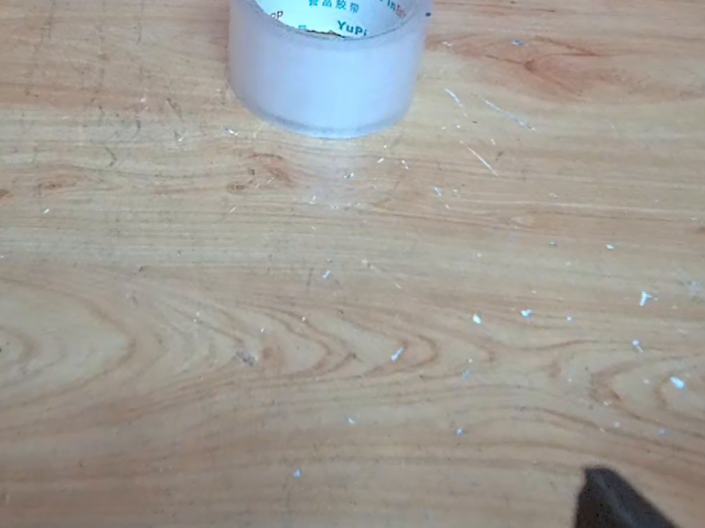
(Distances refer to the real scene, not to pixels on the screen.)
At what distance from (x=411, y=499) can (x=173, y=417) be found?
71 millimetres

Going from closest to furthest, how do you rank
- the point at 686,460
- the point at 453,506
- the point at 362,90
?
the point at 453,506
the point at 686,460
the point at 362,90

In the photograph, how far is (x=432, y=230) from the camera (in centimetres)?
27.2

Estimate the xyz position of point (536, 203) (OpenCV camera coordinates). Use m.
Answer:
(0.074, -0.026, 0.291)

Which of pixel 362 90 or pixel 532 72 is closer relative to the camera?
pixel 362 90

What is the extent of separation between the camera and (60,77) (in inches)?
11.80

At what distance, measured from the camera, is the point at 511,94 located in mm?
340

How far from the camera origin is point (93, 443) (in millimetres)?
197

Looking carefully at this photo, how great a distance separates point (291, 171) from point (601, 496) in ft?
0.656

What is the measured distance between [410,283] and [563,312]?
0.053 m

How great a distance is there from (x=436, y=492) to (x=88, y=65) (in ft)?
0.778

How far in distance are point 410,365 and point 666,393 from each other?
0.265ft

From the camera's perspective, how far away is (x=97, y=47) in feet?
1.046

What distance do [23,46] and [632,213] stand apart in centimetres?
29.5

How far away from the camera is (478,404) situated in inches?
8.94

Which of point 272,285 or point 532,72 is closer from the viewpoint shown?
point 272,285

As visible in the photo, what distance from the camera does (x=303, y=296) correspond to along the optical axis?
0.242m

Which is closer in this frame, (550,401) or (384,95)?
(550,401)

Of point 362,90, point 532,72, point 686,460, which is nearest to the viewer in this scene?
point 686,460

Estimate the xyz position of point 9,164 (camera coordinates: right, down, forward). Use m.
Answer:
(-0.144, -0.038, 0.259)

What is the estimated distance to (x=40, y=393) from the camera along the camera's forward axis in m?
0.203

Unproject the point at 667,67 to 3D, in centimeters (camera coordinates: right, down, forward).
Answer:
(16.5, -10.1, 37.3)

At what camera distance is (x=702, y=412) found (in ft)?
0.784
